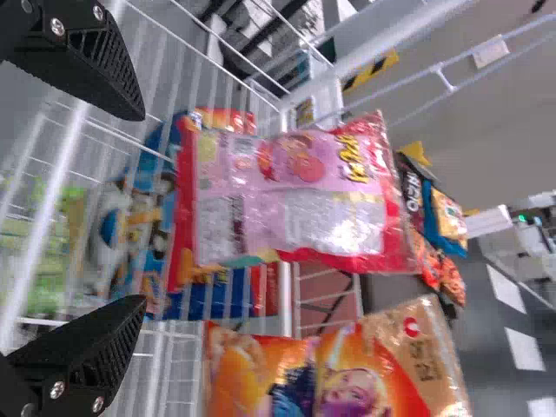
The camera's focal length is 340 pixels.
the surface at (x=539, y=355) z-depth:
18.1 feet
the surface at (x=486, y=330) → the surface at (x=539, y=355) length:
7.9 feet
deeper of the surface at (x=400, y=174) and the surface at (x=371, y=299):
the surface at (x=400, y=174)
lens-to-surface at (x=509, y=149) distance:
4.7 feet
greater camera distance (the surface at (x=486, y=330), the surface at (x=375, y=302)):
the surface at (x=486, y=330)
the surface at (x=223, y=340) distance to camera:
0.9 feet
